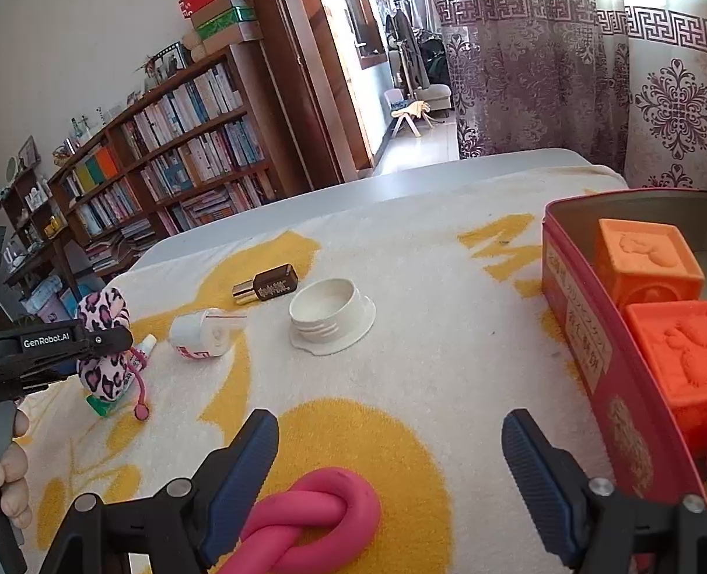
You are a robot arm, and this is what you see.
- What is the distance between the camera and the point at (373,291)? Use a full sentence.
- The point at (373,291) lies at roughly 27.5 cm from the camera.
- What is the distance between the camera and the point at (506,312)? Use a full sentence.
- The point at (506,312) lies at roughly 21.2 cm from the camera.
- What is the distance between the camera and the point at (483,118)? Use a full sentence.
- The point at (483,118) lies at roughly 51.9 cm from the camera.
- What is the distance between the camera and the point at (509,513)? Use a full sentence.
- The point at (509,513) lies at roughly 11.5 cm from the camera.
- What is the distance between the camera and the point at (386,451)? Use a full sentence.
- The point at (386,451) lies at roughly 16.1 cm from the camera.
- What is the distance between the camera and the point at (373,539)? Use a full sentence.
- The point at (373,539) lies at roughly 12.5 cm from the camera.
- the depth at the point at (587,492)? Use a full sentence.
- Measured from the camera, the point at (587,492) is 5.8 cm away.
